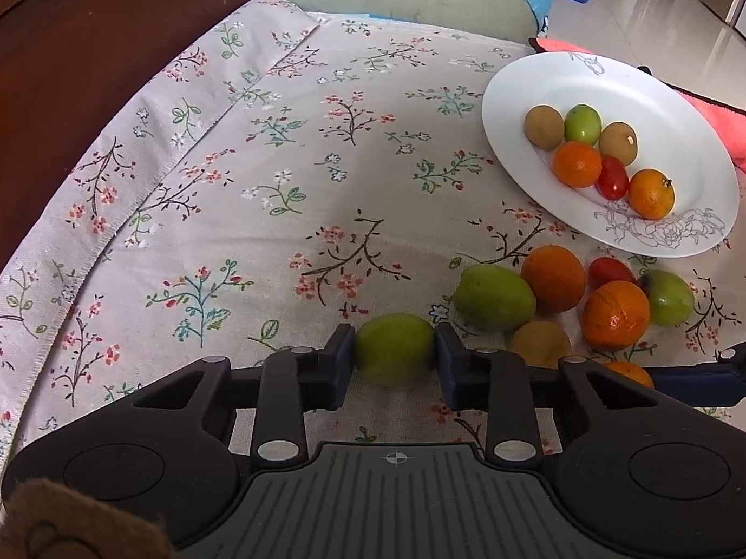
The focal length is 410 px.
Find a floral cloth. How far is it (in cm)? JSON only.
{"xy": [305, 176], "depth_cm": 23.2}
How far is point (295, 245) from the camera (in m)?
0.202
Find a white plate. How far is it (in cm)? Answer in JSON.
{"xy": [678, 144], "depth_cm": 26.2}
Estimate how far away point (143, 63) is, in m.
0.237
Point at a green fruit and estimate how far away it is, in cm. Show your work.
Position in the image: (492, 295)
Endpoints: (482, 330), (508, 270)
Size in the image = √((508 - 482)² + (330 - 270)²) = 65 px
Physical size ≈ 2.8 cm
Distance from the camera = focal length · physical size / size in the image = 410 · 2.8 / 65 = 17.7 cm
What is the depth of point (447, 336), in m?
0.130
